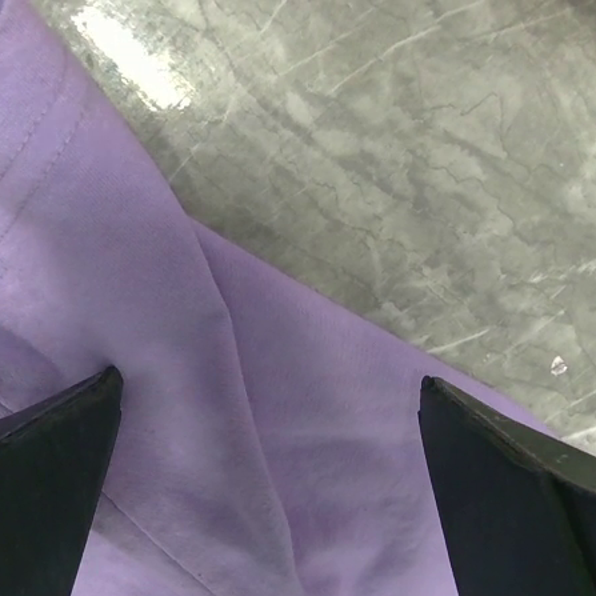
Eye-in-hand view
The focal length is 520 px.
Are the gripper fingertips closer than 110 millimeters to the lavender cloth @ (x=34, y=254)? Yes or no?
=> Yes
